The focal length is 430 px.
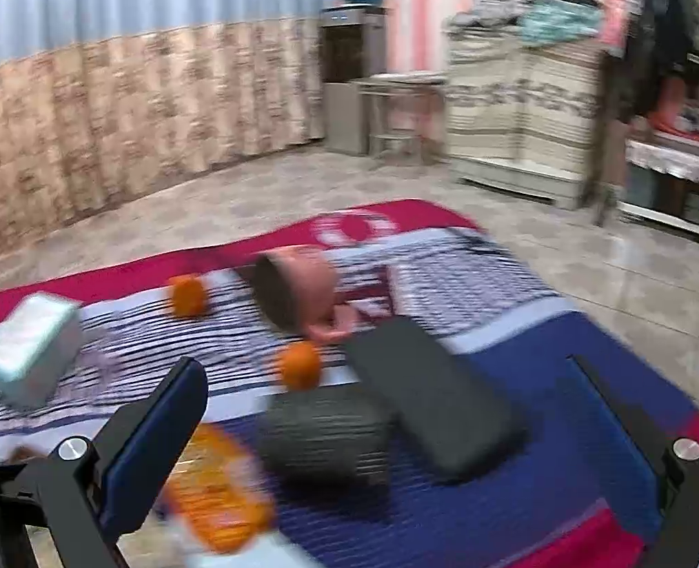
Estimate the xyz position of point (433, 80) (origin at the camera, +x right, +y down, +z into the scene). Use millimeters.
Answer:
(451, -1109, 2111)

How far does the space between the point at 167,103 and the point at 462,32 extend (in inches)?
66.94

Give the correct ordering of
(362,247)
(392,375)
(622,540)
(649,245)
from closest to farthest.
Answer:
(622,540) < (392,375) < (362,247) < (649,245)

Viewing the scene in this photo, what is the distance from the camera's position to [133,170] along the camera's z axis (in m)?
2.194

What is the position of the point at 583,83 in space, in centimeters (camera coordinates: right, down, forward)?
(103.1, -87.2, 152.4)

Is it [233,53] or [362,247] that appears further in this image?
[233,53]

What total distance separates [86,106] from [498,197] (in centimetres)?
223.3

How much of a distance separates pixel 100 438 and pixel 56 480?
1.6 cm

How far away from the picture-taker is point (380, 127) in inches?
104.65

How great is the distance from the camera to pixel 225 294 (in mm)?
427

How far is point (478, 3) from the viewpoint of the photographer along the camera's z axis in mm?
1659

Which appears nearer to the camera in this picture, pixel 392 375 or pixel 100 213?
pixel 392 375

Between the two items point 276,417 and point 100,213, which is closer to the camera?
point 276,417

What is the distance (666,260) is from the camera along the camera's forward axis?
4.587 ft

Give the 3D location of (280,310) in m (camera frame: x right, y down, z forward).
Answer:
(-0.062, 0.024, 0.376)

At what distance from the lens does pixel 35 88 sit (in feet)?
5.096

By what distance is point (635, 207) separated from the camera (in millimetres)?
1669

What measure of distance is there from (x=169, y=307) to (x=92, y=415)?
5.40 inches

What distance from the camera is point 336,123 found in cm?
279.9

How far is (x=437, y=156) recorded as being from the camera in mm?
2561

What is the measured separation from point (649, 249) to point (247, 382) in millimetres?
1782

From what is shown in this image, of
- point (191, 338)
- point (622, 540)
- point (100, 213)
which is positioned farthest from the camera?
point (100, 213)

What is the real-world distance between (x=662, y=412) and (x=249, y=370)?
343 mm
